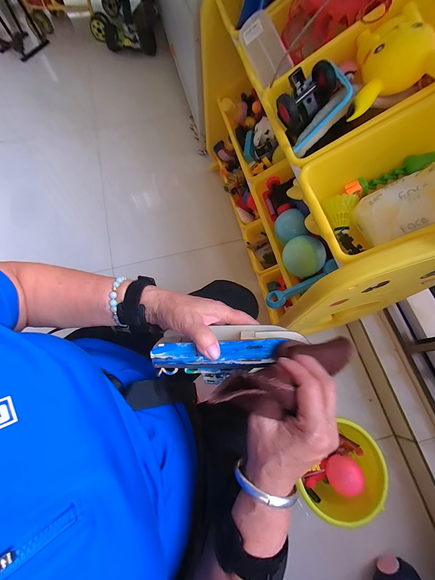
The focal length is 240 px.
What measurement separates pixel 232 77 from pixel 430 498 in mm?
1370

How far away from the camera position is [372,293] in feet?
1.47

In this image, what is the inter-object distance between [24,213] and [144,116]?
75.6 centimetres

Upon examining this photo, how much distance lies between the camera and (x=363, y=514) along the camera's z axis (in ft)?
1.81

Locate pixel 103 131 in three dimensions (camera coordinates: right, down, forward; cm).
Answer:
(-60.4, -83.9, 128.2)

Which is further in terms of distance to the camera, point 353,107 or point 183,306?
point 353,107

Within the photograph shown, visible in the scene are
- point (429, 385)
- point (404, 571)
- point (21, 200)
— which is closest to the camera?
point (404, 571)

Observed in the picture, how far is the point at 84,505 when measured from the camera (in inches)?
6.40

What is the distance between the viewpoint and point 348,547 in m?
0.71

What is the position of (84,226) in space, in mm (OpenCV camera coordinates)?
(-722, -343, 1321)

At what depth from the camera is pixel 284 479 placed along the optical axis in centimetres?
20.2

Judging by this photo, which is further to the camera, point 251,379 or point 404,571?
point 404,571

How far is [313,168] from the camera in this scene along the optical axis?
1.353 ft

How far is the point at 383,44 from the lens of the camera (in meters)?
0.35

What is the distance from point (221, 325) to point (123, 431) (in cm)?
15.0

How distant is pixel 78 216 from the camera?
131.0 centimetres

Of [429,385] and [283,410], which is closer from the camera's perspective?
[283,410]

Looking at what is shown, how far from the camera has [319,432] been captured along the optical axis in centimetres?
19.3

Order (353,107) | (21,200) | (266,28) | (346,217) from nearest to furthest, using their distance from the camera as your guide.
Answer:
(353,107)
(346,217)
(266,28)
(21,200)

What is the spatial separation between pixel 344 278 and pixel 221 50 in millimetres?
830

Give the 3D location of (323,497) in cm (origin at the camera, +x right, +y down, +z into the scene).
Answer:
(27.5, 53.6, 62.7)

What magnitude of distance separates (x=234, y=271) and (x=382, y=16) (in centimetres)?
75.7

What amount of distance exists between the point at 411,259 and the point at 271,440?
279 millimetres
